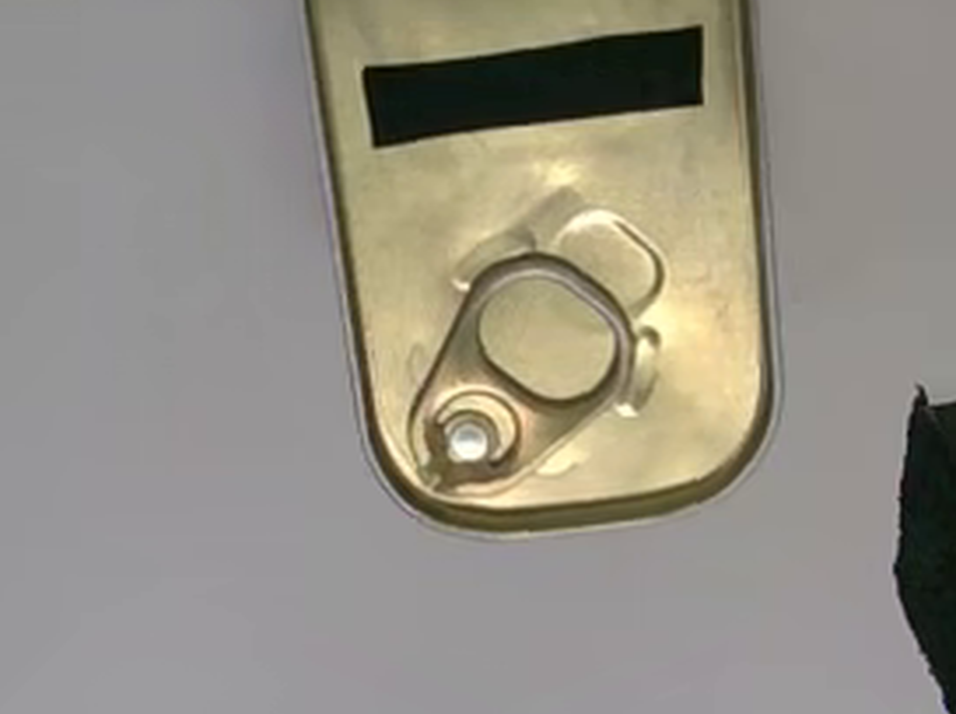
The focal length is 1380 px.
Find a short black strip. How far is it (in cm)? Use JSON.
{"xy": [537, 85], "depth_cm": 17.5}
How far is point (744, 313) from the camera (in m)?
0.183
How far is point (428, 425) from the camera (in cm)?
18.6
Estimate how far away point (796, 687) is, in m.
0.250
